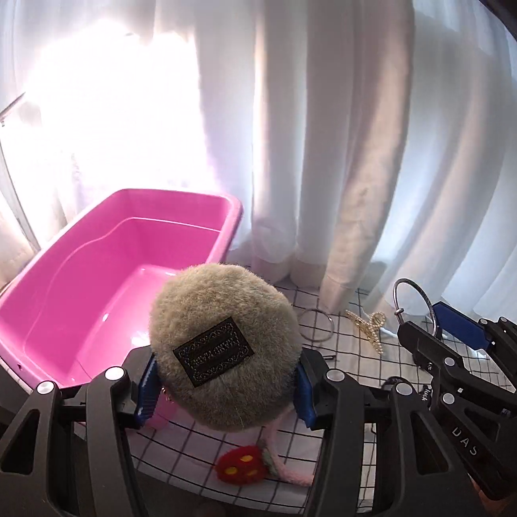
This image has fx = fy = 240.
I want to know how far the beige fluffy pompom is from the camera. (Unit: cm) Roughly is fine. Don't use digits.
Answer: Eight centimetres.
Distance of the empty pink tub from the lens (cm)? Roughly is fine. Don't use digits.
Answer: Thirty-seven centimetres.
